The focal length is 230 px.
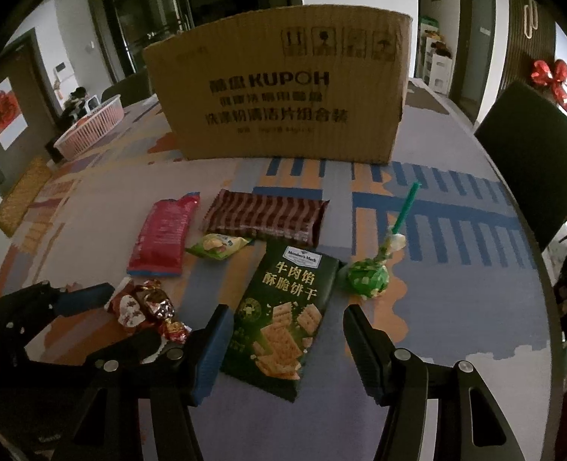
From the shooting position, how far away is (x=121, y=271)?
0.171 m

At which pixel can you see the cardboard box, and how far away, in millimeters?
(280, 100), 176 millimeters

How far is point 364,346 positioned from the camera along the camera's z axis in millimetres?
80

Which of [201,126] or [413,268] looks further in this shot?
[201,126]

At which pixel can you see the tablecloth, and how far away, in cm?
(454, 288), 12.7 cm

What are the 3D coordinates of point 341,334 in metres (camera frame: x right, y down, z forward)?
(0.034, 0.060, 0.123)

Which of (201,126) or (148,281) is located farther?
(201,126)

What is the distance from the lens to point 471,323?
109mm

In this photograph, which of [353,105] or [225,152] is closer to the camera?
[353,105]

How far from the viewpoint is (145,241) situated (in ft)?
0.550

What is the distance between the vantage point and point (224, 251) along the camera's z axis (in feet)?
0.505

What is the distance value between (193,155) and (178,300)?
0.174 metres

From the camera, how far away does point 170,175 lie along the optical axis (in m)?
0.248

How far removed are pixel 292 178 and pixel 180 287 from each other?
0.439 feet

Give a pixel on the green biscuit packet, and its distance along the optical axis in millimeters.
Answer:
(285, 310), 117 millimeters

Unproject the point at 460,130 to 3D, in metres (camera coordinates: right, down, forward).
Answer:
(0.273, -0.163, 0.259)

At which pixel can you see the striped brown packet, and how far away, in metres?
[265, 216], 0.176 metres

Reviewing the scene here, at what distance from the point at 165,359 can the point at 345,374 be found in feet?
0.309

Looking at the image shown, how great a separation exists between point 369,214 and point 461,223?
3.46 inches

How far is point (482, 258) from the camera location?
136 mm

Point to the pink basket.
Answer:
(93,132)

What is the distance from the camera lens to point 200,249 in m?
0.151
